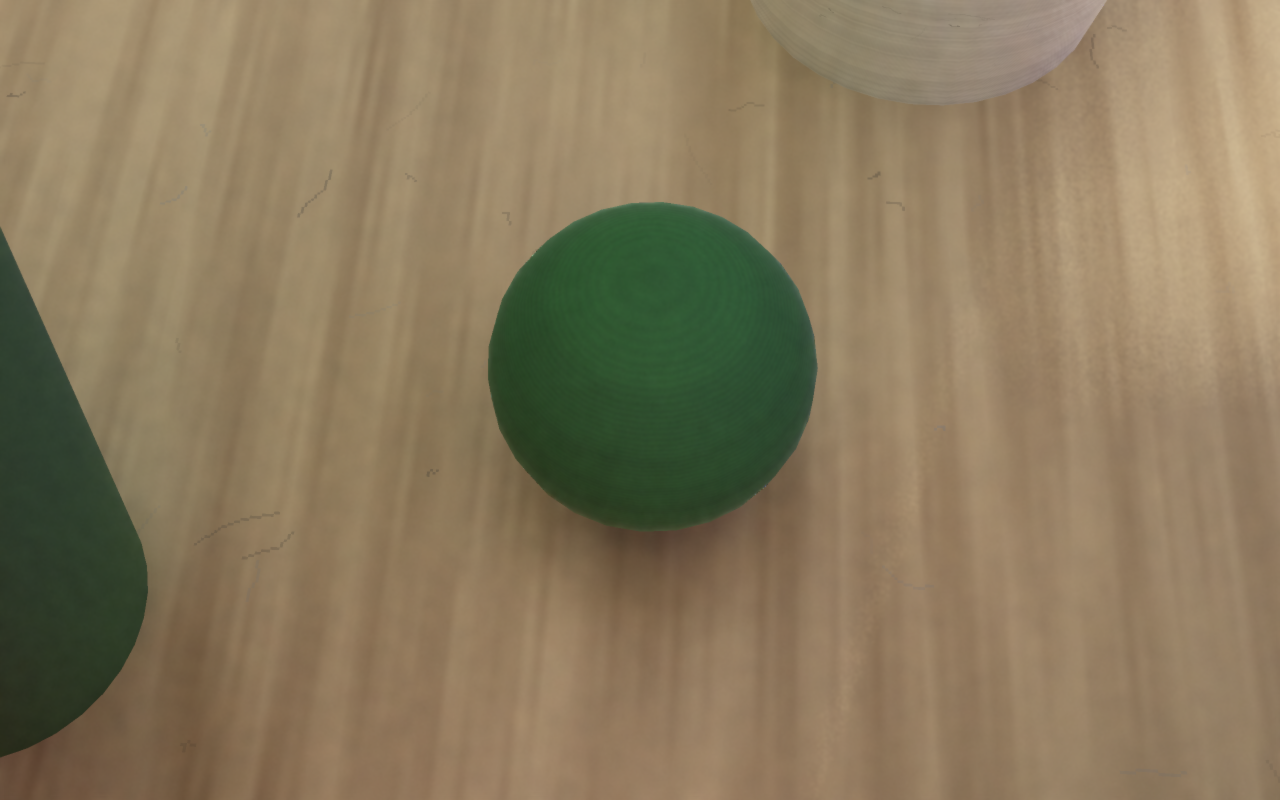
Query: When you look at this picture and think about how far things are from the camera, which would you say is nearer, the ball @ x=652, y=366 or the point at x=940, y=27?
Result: The ball @ x=652, y=366.
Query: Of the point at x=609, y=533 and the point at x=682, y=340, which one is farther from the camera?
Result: The farther one is the point at x=609, y=533.
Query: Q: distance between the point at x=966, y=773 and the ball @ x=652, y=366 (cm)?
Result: About 7.6 cm, straight-line.
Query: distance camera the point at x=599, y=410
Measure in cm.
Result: Around 20.5 cm.
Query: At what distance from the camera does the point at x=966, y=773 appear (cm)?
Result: I'd say 22.2 cm.
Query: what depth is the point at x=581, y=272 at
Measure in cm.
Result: Maybe 20.9 cm.
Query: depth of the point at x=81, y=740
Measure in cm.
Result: Estimated at 22.4 cm.
